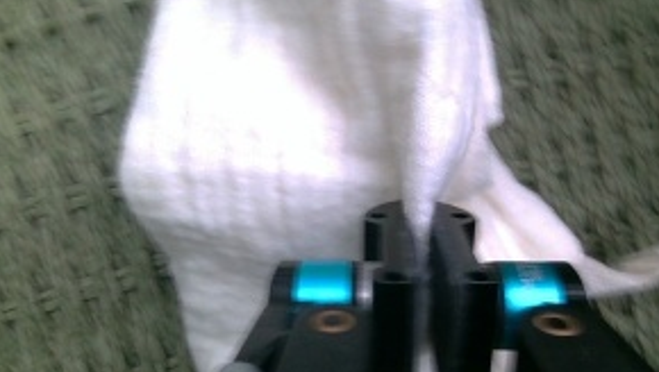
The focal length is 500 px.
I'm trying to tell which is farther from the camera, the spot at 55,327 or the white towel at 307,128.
The spot at 55,327.
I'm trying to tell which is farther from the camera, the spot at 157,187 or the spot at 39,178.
The spot at 39,178.
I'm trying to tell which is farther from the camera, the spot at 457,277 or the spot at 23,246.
The spot at 23,246.
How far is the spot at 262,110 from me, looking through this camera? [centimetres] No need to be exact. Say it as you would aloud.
Twelve centimetres.
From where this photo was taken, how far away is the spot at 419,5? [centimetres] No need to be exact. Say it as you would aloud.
Ten centimetres.
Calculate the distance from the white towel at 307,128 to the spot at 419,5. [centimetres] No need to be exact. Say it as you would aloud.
Four centimetres.
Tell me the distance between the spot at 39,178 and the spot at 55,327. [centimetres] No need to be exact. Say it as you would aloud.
Four centimetres.
